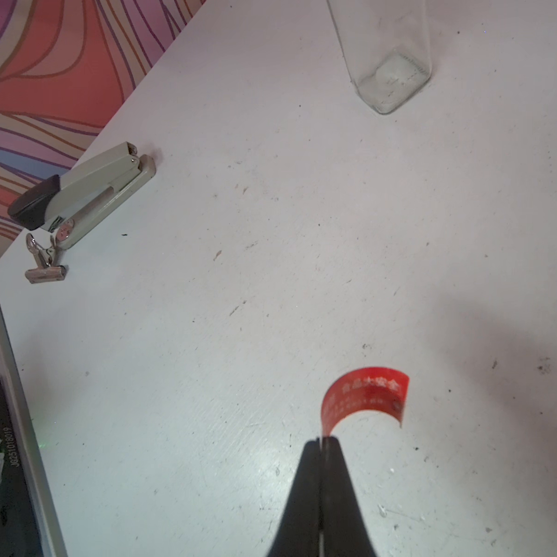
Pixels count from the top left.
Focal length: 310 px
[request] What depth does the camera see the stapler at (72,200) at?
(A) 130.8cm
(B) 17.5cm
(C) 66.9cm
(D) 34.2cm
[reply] D
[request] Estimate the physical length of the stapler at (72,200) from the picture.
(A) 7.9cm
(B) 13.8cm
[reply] B
